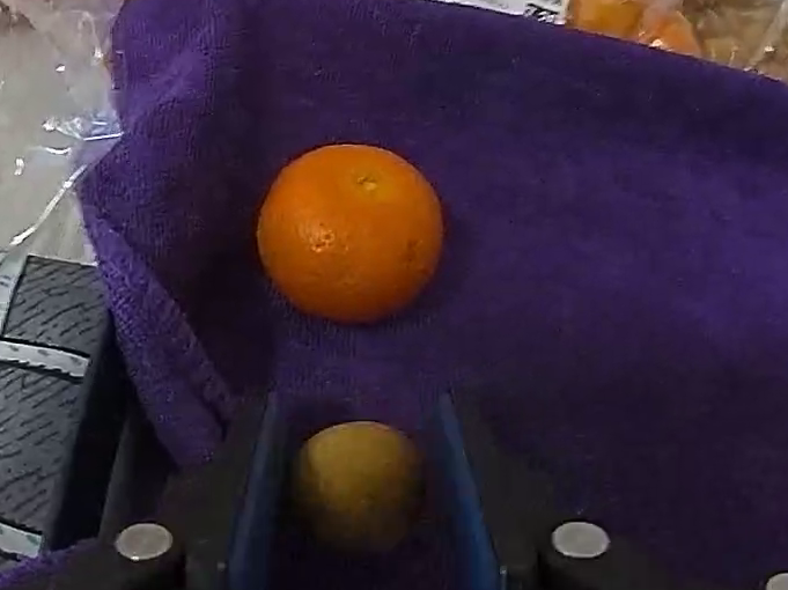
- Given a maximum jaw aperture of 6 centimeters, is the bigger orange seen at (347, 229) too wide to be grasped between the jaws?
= nope
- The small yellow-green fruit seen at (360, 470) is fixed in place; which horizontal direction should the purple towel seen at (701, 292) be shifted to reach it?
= left
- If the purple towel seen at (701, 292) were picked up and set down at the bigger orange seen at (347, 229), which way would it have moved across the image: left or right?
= left
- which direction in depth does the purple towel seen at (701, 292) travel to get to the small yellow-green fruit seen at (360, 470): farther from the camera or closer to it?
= closer
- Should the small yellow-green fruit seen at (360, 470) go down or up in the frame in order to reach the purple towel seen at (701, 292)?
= up
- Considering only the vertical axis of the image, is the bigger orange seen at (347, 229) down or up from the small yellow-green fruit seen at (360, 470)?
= up
